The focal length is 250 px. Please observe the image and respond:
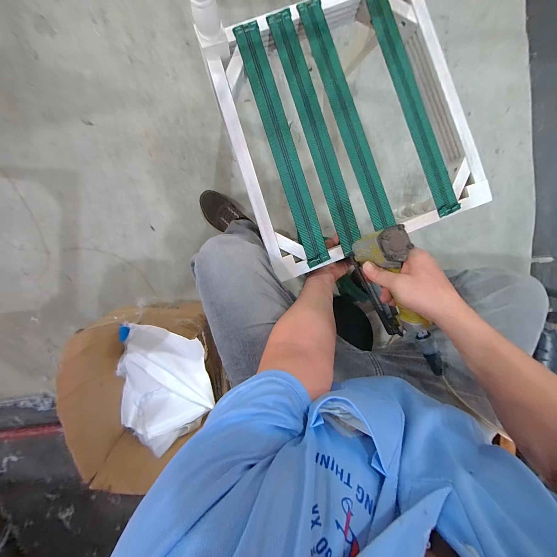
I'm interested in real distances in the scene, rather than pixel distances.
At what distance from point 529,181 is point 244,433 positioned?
51.98 inches

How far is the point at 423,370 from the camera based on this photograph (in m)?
0.44

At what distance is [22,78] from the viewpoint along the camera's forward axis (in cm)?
76.6

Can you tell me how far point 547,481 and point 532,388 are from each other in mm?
122

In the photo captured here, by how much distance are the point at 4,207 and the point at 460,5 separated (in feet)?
5.38

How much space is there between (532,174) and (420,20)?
0.85 meters

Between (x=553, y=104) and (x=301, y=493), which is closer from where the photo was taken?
(x=301, y=493)

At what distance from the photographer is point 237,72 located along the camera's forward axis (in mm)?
457

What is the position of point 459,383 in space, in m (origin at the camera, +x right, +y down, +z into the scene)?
(0.303, 0.175, 0.417)

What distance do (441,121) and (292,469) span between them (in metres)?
0.65

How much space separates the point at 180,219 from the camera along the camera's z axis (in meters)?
0.88

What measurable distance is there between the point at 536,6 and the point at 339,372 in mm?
1460

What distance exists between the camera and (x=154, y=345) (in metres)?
0.72

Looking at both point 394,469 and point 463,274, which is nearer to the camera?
point 394,469

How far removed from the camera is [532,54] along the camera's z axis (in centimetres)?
93.4

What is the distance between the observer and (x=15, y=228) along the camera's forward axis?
0.81 m

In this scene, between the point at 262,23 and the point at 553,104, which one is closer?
the point at 262,23

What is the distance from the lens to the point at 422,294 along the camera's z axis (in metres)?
0.33

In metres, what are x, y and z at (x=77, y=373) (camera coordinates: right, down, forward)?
(-0.463, 0.218, 0.576)

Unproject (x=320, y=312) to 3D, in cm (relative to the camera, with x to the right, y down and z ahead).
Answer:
(7.1, 5.7, 42.5)

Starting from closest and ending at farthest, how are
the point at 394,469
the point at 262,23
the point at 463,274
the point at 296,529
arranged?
the point at 296,529
the point at 394,469
the point at 262,23
the point at 463,274

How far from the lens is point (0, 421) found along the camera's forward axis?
884 millimetres

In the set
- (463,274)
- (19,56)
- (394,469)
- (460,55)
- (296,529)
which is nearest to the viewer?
(296,529)
